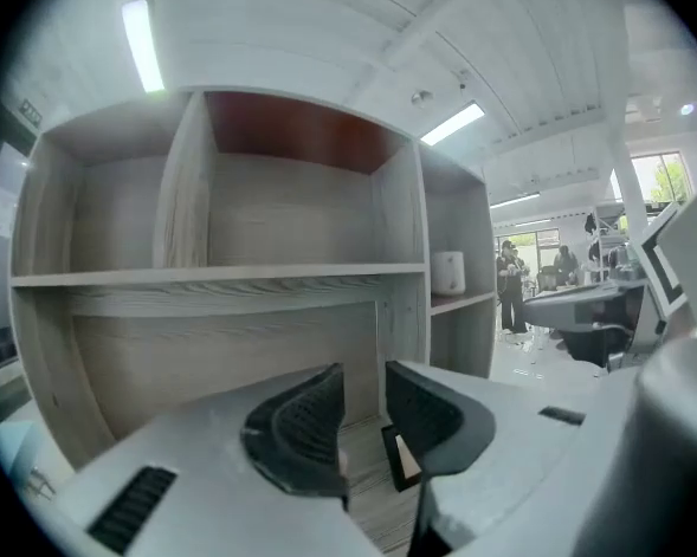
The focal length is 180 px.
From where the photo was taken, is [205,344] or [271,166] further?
[271,166]

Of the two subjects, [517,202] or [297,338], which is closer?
[297,338]

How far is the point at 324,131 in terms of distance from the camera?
0.222 m

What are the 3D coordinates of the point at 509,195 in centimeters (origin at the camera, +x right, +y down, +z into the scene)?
(346.7, -181.5, 279.8)

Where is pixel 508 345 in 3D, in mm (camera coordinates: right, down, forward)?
(2332, 1016, 1968)

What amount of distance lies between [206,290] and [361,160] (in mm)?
341

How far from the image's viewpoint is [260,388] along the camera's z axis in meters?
0.063

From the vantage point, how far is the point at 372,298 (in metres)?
0.347

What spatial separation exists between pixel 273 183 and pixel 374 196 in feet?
0.652

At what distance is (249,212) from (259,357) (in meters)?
0.242

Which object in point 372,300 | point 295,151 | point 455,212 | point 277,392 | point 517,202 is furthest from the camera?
point 517,202

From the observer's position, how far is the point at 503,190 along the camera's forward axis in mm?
2682

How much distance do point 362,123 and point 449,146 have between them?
8.985 feet

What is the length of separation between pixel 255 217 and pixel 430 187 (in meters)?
0.394

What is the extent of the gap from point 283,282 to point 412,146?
302 mm

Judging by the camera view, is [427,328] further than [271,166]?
No

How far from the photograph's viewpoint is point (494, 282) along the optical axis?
346 millimetres

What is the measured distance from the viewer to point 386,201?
0.318 m

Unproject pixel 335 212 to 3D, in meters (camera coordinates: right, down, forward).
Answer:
(-0.026, -0.126, 0.327)

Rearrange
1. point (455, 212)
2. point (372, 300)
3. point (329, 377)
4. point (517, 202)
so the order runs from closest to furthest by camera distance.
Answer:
point (329, 377) < point (372, 300) < point (455, 212) < point (517, 202)

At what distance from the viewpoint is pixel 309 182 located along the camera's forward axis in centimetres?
30.5

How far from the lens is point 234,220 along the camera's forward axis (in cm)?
25.7

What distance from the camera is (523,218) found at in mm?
2910
